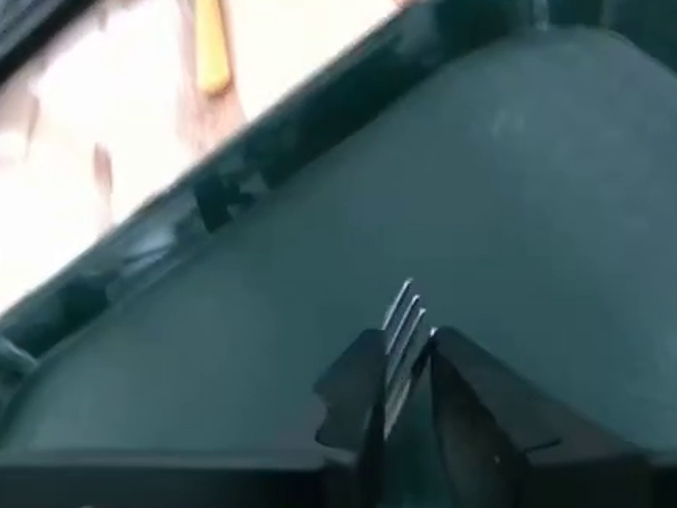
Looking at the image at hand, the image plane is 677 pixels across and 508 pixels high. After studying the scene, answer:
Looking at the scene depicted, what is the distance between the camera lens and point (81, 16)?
0.45 meters

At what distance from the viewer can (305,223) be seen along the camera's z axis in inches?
7.63

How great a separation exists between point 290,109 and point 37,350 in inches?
6.54

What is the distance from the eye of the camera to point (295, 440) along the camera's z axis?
0.06 m

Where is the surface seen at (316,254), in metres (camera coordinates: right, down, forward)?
(-0.008, 0.000, 0.184)

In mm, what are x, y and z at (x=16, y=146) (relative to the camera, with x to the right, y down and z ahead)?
(-245, -82, 392)

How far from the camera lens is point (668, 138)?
0.14 meters

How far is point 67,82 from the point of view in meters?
0.40

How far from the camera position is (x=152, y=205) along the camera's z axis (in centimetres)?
21.9

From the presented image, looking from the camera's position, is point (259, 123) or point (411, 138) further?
point (259, 123)

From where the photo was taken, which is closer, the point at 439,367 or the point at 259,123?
the point at 439,367

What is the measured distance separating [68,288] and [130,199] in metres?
0.06

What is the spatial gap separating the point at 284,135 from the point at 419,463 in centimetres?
13.5

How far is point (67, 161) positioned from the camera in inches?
13.09

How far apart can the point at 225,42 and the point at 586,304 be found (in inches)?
9.85

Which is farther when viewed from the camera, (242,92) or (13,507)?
(242,92)

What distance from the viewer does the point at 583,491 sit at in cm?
4.4
